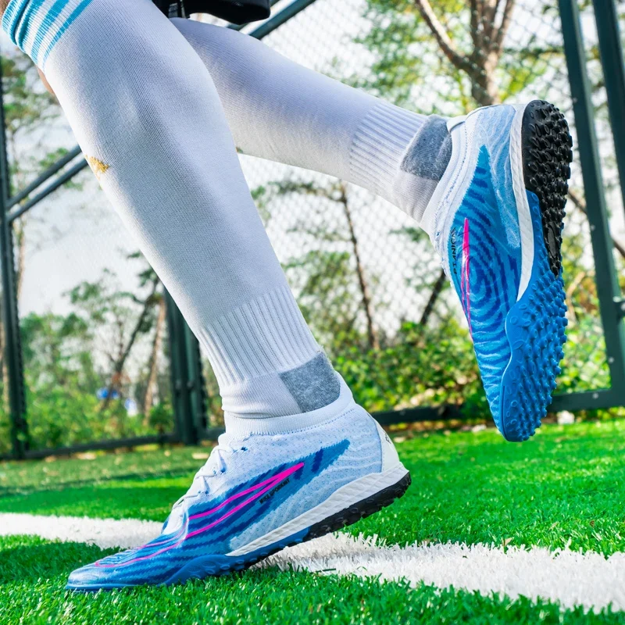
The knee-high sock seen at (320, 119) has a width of 8.2 cm.
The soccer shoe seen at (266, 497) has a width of 10.6 cm.
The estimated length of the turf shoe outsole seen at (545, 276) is 25.9 cm.
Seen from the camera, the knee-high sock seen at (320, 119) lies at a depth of 94.9 cm.
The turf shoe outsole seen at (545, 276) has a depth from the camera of 84.5 cm.
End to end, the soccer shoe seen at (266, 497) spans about 27.6 cm.
